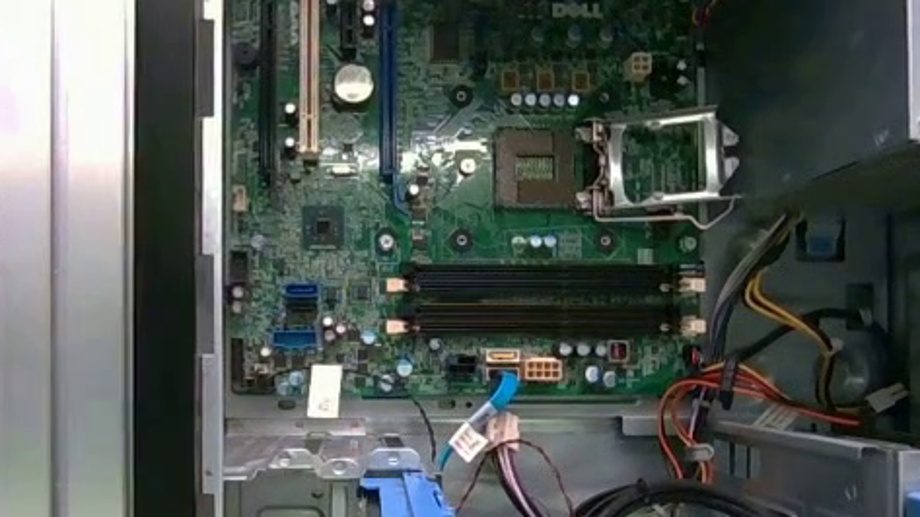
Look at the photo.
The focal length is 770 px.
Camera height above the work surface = 412 mm
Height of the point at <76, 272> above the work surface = 0 mm
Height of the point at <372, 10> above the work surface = 18 mm
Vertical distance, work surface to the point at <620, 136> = 18 mm
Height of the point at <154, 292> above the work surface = 172 mm
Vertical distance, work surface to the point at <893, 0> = 148 mm
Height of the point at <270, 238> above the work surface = 16 mm
